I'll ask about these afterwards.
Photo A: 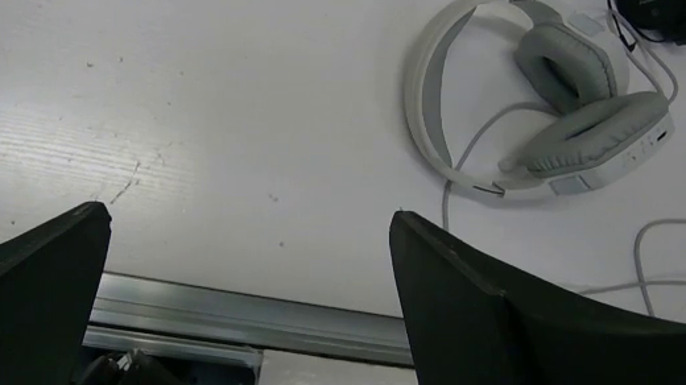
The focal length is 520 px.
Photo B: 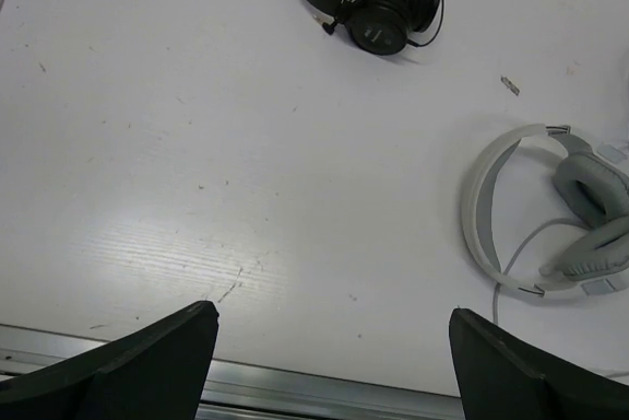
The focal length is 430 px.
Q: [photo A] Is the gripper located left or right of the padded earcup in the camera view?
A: left
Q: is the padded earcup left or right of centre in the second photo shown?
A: right
